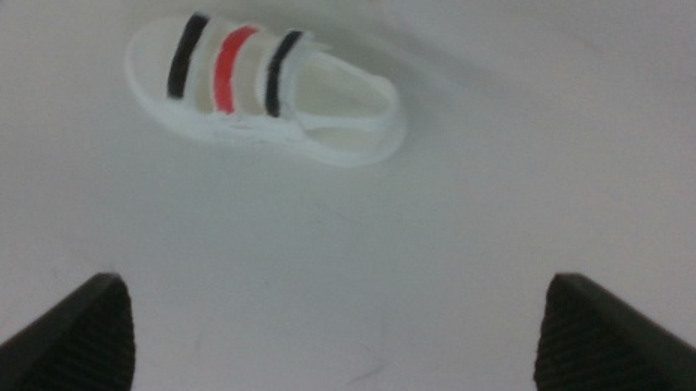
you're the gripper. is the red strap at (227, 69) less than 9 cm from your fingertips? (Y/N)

N

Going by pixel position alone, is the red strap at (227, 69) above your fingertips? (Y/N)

Y

